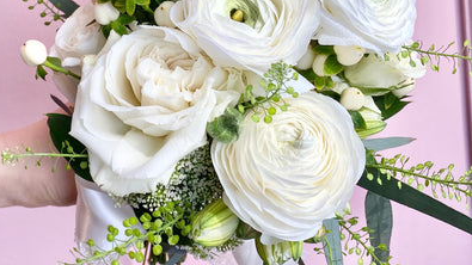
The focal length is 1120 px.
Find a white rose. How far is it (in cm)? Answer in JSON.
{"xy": [147, 106], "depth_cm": 58.8}
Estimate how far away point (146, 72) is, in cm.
59.3
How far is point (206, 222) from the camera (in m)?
0.615
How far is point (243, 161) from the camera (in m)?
0.592
